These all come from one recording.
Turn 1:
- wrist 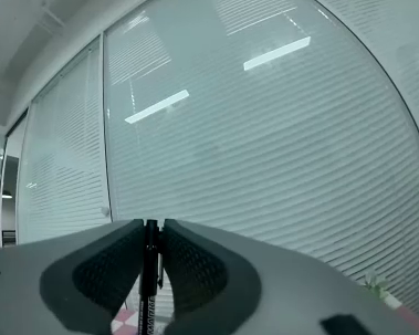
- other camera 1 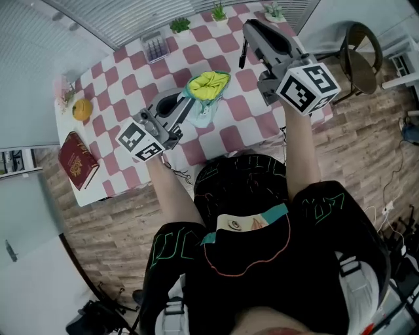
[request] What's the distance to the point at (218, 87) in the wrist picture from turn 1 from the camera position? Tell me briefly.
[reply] It's about 0.541 m away.
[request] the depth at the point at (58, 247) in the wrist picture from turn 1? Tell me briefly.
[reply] Estimated at 0.053 m.
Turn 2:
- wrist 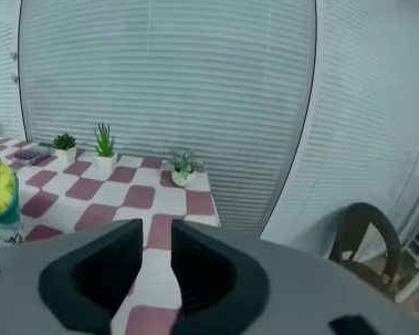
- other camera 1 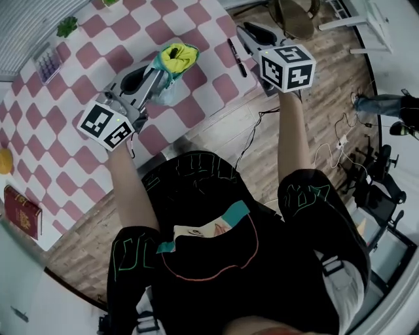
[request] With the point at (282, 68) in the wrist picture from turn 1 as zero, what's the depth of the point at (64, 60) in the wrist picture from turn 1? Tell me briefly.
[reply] 0.372 m behind.
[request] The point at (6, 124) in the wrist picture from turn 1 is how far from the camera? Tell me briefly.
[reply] Estimated at 1.161 m.
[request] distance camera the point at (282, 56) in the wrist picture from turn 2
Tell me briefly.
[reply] The camera is 0.449 m from the point at (282, 56) in the wrist picture from turn 2.
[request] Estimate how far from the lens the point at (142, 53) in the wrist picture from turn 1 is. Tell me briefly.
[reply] Its depth is about 0.658 m.
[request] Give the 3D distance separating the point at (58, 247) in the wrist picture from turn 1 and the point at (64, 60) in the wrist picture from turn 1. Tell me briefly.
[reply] Approximately 1.659 m.
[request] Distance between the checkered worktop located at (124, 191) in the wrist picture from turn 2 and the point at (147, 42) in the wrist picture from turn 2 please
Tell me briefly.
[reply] Roughly 0.431 m in a straight line.
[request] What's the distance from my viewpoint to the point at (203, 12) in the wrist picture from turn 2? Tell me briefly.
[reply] About 0.367 m from the camera.
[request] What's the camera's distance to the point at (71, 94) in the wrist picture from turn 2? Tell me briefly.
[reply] The depth is 0.408 m.
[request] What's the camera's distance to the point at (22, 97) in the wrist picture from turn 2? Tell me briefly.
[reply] The depth is 0.351 m.
